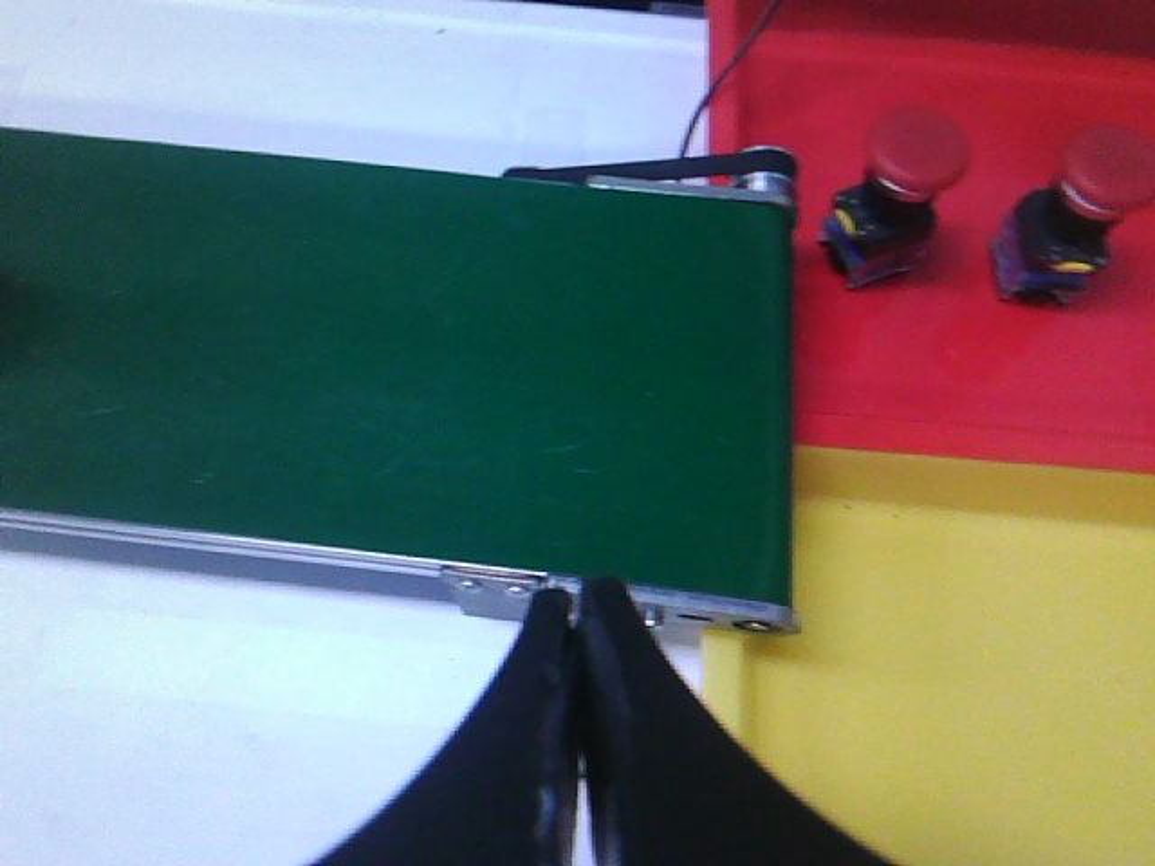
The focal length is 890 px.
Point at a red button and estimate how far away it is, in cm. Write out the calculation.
Location: (915, 148)
Endpoints: (868, 154), (968, 154)
Size in pixels = 968 − 868 = 100 px
True size ≈ 3.5 cm
Distance from the camera = focal length × true size ÷ size in pixels = 890 × 3.5 ÷ 100 = 31.1 cm
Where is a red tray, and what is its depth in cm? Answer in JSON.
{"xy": [921, 365], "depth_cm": 37.9}
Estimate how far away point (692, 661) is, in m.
0.33
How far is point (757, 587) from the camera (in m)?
0.28
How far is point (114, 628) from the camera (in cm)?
33.7
